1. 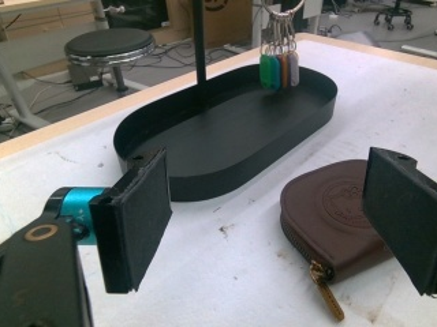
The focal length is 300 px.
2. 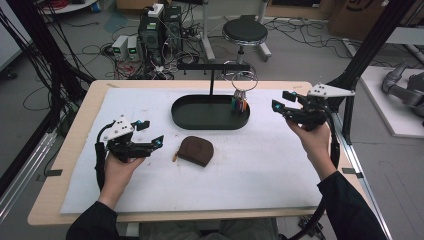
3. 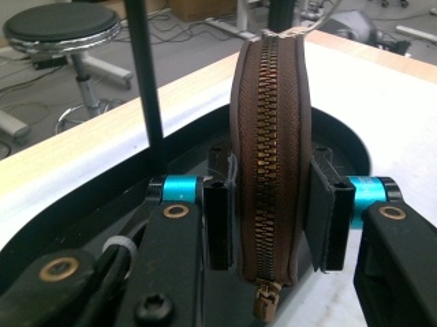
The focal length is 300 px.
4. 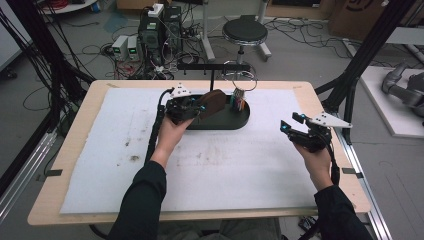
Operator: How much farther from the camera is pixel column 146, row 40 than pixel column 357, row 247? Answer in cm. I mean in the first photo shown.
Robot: Around 91.2 centimeters.
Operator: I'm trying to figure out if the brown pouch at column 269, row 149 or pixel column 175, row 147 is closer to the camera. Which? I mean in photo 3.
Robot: The brown pouch at column 269, row 149.
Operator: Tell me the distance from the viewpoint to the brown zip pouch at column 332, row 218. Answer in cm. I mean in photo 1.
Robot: Around 20.8 centimeters.
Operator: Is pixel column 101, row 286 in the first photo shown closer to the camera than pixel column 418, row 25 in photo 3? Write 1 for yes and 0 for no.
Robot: 1
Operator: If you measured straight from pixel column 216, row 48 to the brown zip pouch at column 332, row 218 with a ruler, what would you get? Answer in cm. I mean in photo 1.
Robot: Around 260.2 centimeters.
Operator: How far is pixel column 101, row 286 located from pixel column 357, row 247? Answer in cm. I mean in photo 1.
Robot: Around 17.5 centimeters.
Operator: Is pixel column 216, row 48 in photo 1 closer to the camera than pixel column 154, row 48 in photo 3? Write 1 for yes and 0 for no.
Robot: 0
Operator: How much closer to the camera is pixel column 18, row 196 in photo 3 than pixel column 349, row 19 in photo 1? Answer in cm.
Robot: 287.6 centimeters.
